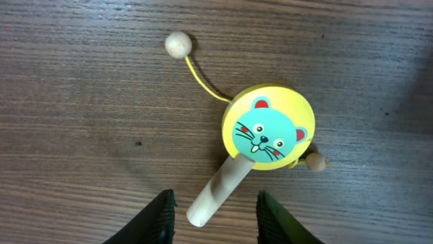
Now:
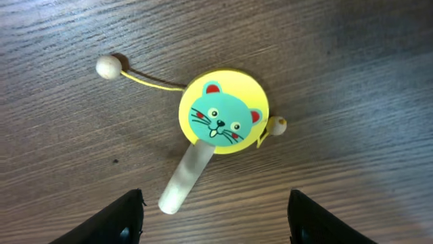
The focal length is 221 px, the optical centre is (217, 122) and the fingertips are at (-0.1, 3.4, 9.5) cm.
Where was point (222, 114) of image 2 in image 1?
[267, 130]
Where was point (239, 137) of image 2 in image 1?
[280, 155]
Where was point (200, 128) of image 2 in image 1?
[242, 142]
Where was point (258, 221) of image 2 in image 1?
out of view
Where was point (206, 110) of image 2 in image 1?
[251, 125]
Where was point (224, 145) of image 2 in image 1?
[264, 161]
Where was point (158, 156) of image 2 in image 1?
[185, 153]
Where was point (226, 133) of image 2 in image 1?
[268, 149]
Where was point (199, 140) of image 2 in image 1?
[239, 154]
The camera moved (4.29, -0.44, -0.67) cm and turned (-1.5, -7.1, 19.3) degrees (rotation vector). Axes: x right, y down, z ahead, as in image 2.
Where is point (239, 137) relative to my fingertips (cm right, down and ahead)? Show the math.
Match in image 1: (280, 155)
Lens distortion: small
With the camera's turn undone = (280, 155) rotated by (1.5, 7.1, -19.3) degrees = (317, 122)
Shift in x = 317 − 239 = 78 px
Pixels from centre = 317 − 217 = 100 px
Depth = (focal length × move right − pixels from centre × move ahead) / shift = (221 × 4.29 − 100 × (-0.67)) / 78 = (948.09 − (-67)) / 78 = 1015.09 / 78 = 13.0 cm
Right of the camera = (x − centre x) × depth / focal length = (239 − 217) × 13.0 / 221 = 1.3 cm
Down from the camera = (y − centre y) × depth / focal length = (137 − 122) × 13.0 / 221 = 0.9 cm
From the fingertips = (right, down, depth) − fingertips = (1.3, 0.9, 13.0) − (-0.1, 3.4, 9.5) = (1.4, -2.5, 3.5) cm
Is that point where the fingertips would close? no
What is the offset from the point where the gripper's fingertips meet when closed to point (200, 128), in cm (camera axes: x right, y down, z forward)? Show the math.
Match in image 1: (242, 142)
Lens distortion: small
With the camera's turn undone = (242, 142) rotated by (1.5, 7.1, -19.3) degrees = (274, 122)
Shift in x = 274 − 200 = 74 px
Pixels from centre = 274 − 217 = 57 px
Depth = (focal length × move right − pixels from centre × move ahead) / shift = (221 × 4.29 − 57 × (-0.67)) / 74 = (948.09 − (-38.19)) / 74 = 986.28 / 74 = 13.3 cm
Right of the camera = (x − centre x) × depth / focal length = (200 − 217) × 13.3 / 221 = -1.0 cm
Down from the camera = (y − centre y) × depth / focal length = (128 − 122) × 13.3 / 221 = 0.4 cm
From the fingertips = (right, down, depth) − fingertips = (-1.0, 0.4, 13.3) − (-0.1, 3.4, 9.5) = (-0.9, -3.0, 3.8) cm
Is that point where the fingertips would close? no
